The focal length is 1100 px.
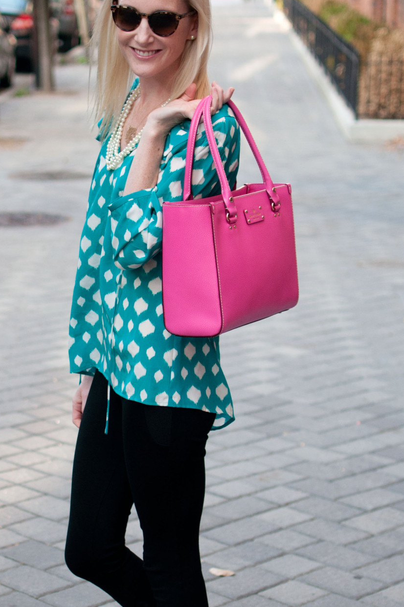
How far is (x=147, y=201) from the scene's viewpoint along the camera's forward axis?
2445 mm

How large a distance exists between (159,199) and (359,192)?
9751 mm

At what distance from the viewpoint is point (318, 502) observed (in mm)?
4510

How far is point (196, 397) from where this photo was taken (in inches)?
99.3

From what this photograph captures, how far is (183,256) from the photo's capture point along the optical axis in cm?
237

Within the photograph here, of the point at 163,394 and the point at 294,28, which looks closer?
the point at 163,394

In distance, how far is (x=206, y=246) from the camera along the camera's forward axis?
2.36 m

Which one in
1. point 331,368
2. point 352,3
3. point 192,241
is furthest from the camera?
point 352,3

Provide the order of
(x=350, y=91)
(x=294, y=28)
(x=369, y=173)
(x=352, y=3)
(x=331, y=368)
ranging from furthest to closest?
1. (x=294, y=28)
2. (x=352, y=3)
3. (x=350, y=91)
4. (x=369, y=173)
5. (x=331, y=368)

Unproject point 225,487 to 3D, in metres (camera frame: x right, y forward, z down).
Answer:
(0.10, 4.70, 0.79)

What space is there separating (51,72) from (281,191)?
18742mm

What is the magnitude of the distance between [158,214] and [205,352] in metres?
0.37

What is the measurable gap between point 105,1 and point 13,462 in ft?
9.04

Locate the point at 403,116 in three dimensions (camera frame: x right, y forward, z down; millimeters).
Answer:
(2884, 15800, -2669)

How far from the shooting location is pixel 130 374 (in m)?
2.53

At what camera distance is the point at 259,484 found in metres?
4.71

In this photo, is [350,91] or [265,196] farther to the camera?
[350,91]

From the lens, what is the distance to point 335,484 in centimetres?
469

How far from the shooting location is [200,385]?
8.34 ft

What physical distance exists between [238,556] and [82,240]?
5.62 ft

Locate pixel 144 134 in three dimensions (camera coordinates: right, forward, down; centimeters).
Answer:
(-13, 246, -38)

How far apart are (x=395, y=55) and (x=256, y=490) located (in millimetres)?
12049

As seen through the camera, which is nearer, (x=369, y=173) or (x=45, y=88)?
(x=369, y=173)
